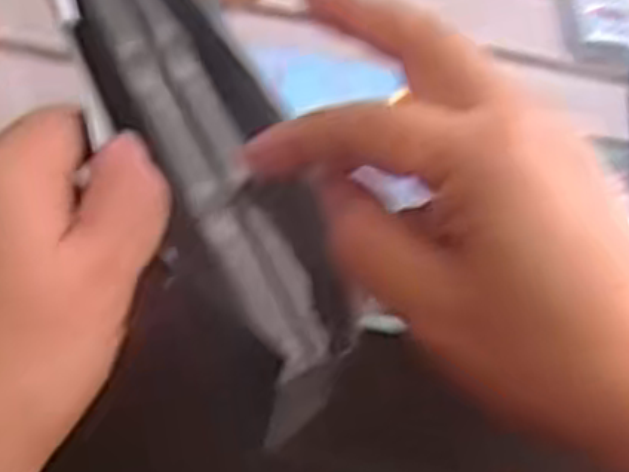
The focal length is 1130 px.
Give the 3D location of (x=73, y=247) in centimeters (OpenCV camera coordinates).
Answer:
(-6.2, 0.3, 28.6)

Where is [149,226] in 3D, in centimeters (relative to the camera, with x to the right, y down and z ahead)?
(-4.4, -0.3, 29.9)

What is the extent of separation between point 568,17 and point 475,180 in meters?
0.652

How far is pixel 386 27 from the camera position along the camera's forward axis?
32.6 centimetres

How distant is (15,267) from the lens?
0.276 meters

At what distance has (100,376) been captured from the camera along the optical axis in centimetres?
28.4

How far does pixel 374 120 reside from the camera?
0.293 metres

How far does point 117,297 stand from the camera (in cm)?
28.8

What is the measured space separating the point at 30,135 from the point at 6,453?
0.087 m

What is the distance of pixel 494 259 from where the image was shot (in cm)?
27.8

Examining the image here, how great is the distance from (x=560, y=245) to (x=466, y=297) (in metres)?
0.025

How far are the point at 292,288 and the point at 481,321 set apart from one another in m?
0.075

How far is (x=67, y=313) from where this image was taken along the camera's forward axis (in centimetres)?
27.9

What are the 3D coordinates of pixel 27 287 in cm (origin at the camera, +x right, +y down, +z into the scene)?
(-7.1, 1.3, 27.6)

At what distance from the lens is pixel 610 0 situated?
2.949ft

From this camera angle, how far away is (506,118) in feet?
0.922

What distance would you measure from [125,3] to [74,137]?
6.5 cm

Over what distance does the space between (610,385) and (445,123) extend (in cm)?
7.2
